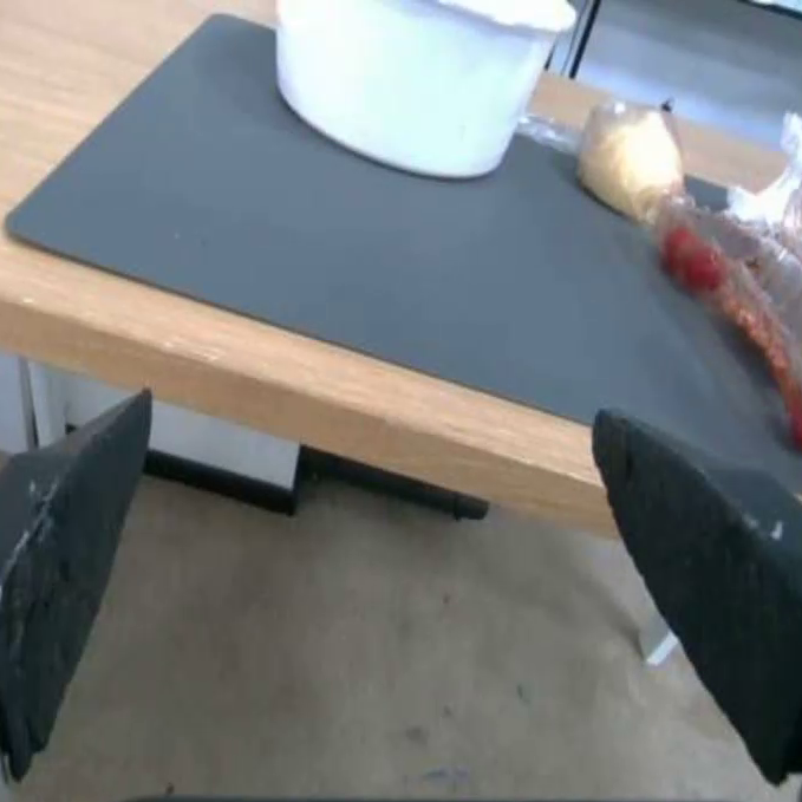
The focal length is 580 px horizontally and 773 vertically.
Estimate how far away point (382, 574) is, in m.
1.218
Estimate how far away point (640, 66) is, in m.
2.694
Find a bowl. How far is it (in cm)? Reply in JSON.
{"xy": [421, 83], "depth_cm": 37.8}
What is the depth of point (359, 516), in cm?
130.6
